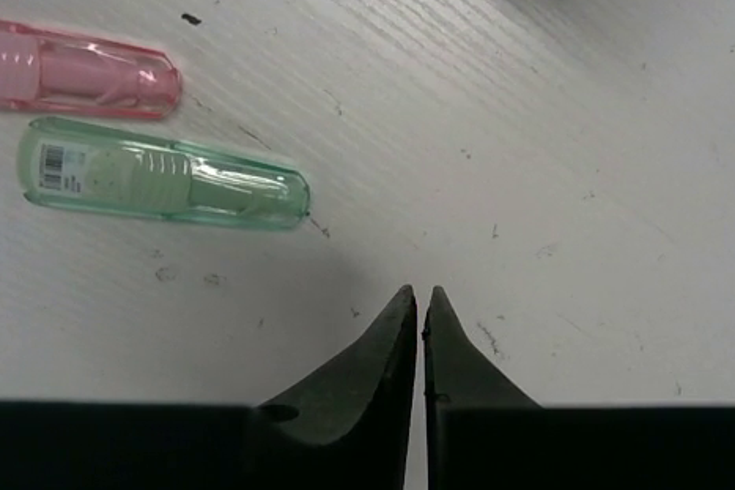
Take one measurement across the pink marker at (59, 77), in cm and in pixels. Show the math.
True size ~ 2.3 cm
Endpoints: (57, 111), (63, 34)
Size in pixels = sqrt((63 - 57)**2 + (111 - 34)**2) = 77 px
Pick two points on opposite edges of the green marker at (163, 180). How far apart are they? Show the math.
True size ~ 2.4 cm
Endpoints: (157, 216), (170, 141)
Size in pixels = sqrt((170 - 157)**2 + (216 - 141)**2) = 76 px
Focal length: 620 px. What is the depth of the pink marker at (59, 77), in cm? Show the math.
Depth = focal length * true size / size in pixels = 620 * 2.3 / 77 = 18.5 cm
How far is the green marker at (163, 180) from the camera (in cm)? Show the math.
Depth = focal length * true size / size in pixels = 620 * 2.4 / 76 = 19.6 cm
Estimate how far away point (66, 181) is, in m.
0.183
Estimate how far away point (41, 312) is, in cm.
20.4
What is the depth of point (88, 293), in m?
0.205
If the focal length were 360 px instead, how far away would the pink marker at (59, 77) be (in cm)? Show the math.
Depth = focal length * true size / size in pixels = 360 * 2.3 / 77 = 10.8 cm
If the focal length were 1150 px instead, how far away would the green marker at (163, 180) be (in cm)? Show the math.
Depth = focal length * true size / size in pixels = 1150 * 2.4 / 76 = 36.3 cm
